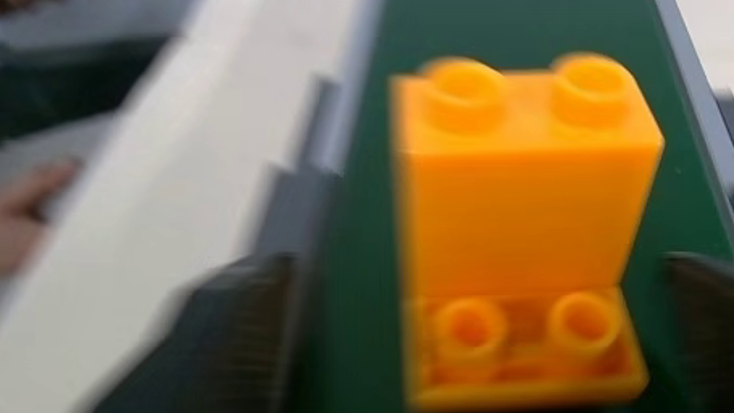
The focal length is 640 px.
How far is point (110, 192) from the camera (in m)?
0.233
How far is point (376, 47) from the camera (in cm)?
15.7
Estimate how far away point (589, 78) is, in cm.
8.1
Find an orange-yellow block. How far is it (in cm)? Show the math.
Position in the image: (523, 226)
Edge pixels: (525, 70), (540, 406)
Apparent size = √((540 - 525)² + (406 - 70)²) = 336 px
True size ≈ 4.7 cm
Depth = focal length × true size / apparent size = 640 × 4.7 / 336 = 9.0 cm
